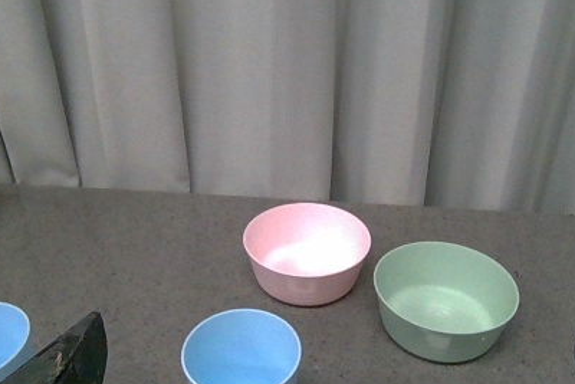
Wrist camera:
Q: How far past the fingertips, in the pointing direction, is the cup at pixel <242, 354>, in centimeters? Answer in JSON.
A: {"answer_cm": 22.4}
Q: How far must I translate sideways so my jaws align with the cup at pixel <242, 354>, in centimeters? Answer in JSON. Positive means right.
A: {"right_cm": -3.8}
